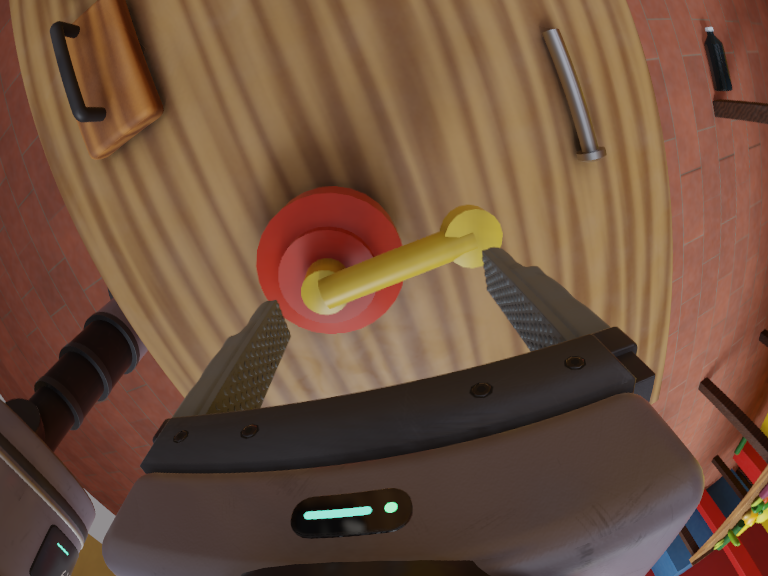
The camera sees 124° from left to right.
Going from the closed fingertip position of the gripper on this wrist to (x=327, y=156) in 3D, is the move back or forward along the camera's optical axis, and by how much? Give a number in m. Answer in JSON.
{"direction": "forward", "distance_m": 0.076}

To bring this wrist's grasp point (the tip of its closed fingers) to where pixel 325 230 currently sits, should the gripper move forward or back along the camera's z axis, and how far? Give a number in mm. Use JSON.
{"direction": "forward", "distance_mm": 35}

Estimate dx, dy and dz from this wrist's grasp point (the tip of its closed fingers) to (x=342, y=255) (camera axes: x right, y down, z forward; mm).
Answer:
(-26, -25, 43)

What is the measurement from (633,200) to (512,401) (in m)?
0.345

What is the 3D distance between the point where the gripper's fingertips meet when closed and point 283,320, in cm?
5.5

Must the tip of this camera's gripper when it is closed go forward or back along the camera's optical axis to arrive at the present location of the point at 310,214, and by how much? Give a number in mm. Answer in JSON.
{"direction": "forward", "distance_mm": 45}

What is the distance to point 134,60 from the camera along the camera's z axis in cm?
19.0

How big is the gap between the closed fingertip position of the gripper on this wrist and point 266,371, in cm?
7.1

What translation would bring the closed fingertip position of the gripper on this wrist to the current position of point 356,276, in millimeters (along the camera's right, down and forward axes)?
(-15, -10, 17)

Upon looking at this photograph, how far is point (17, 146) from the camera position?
2.701 ft

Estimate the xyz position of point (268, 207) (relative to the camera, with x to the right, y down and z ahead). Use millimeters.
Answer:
(-95, -66, 275)

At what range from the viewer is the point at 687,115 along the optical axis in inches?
38.76

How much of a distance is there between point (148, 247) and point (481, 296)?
0.317m

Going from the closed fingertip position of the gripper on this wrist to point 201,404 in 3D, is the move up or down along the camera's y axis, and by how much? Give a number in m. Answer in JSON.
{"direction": "down", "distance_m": 0.035}

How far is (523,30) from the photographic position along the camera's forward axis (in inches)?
8.85

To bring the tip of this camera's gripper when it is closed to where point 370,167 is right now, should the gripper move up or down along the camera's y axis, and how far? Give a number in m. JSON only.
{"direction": "up", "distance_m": 0.099}

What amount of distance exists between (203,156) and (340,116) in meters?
0.118

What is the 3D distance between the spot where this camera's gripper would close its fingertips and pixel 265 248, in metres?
0.104

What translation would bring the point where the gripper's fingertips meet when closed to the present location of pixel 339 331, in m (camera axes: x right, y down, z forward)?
(-0.034, 0.030, 0.088)

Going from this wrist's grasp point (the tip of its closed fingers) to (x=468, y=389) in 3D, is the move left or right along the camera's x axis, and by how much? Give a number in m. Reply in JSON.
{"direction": "right", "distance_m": 0.018}
